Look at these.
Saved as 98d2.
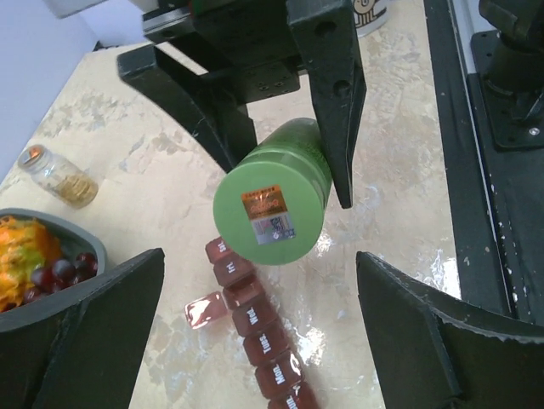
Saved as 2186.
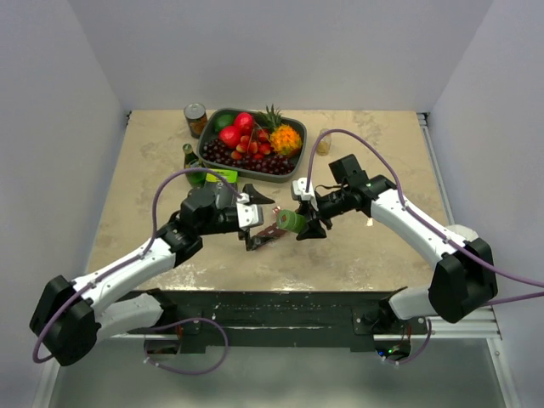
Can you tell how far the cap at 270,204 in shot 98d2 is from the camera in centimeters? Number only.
14.2
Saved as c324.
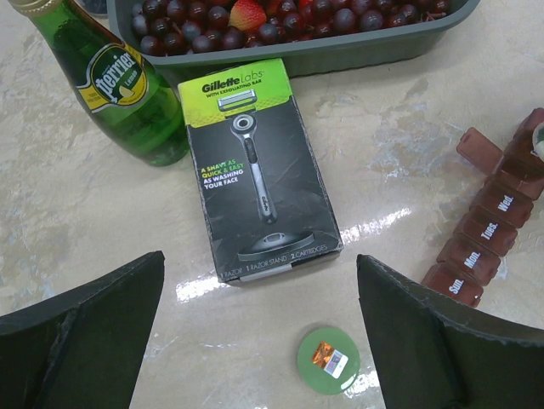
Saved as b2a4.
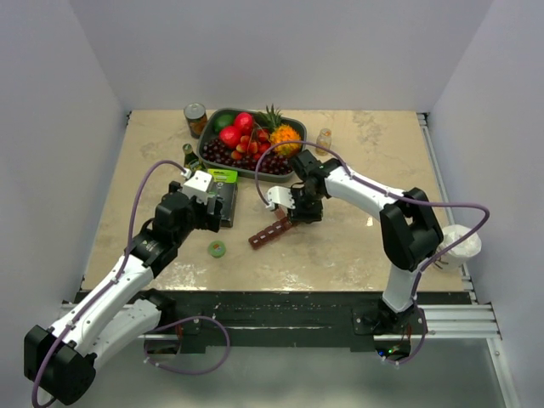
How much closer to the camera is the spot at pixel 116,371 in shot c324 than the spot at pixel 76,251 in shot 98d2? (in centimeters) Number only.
32.1
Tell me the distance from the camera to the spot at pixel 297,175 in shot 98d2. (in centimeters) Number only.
13.5
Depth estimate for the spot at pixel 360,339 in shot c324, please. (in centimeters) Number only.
27.7
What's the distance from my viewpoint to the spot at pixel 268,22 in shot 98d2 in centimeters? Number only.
13.6
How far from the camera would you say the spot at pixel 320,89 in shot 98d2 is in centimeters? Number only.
14.9
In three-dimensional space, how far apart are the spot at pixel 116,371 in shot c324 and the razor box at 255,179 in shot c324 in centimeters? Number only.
18.3
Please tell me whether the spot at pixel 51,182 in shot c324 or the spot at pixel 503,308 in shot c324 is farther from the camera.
spot at pixel 51,182 in shot c324
